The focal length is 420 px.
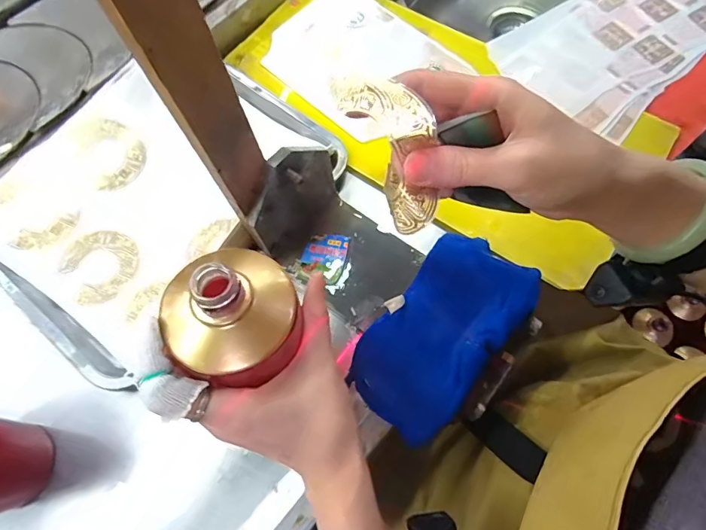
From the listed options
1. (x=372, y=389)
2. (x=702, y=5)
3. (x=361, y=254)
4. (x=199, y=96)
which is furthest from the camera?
(x=702, y=5)

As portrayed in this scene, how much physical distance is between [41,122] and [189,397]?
451 mm

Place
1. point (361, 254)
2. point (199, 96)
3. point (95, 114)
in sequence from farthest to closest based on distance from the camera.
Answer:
point (95, 114) → point (361, 254) → point (199, 96)

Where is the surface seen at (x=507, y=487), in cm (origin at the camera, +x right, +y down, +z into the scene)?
(13.6, 19.5, 37.2)

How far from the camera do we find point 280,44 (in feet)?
1.821

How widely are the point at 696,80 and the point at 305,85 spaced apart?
463mm

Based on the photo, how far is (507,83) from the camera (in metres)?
0.228

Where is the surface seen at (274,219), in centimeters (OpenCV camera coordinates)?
(-7.0, -4.1, 37.8)

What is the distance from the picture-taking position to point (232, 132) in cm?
28.9

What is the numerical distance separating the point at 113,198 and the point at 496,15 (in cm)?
64.9

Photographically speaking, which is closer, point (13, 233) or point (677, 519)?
point (677, 519)

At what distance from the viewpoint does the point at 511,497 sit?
0.365m

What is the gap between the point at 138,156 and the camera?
1.620ft

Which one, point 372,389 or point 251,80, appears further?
point 251,80

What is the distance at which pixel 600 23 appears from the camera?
535 millimetres

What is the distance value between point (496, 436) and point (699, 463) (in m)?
0.207

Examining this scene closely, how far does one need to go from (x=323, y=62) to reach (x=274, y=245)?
272mm

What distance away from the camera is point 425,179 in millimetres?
230

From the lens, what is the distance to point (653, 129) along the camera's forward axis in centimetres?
47.9

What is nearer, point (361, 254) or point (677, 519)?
point (677, 519)

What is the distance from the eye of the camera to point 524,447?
0.375 meters

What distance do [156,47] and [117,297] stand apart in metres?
0.299

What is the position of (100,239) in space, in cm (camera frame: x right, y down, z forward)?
(-27.4, -2.8, 46.1)
